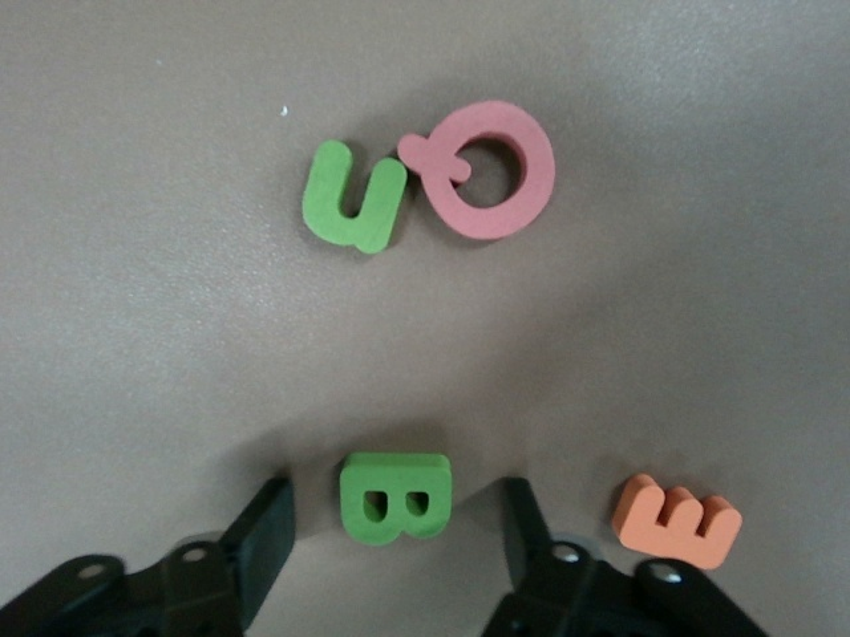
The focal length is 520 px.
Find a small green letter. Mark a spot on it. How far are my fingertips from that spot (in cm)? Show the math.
Where the fingertips would meet: at (396, 518), depth ≈ 16.4 cm
Small green letter: at (393, 494), depth ≈ 14.3 cm
Forward = object depth - fingertip depth = 14.3 - 16.4 = -2.1 cm
Right of the fingertips ≈ 0.1 cm
Down from the fingertips ≈ -1.5 cm
Total distance = √(forward² + right² + down²) = √((-2.1)² + 0.1² + (-1.5)²) = 2.6 cm
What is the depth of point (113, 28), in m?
0.13
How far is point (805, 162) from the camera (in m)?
0.13
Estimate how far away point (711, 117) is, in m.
0.13
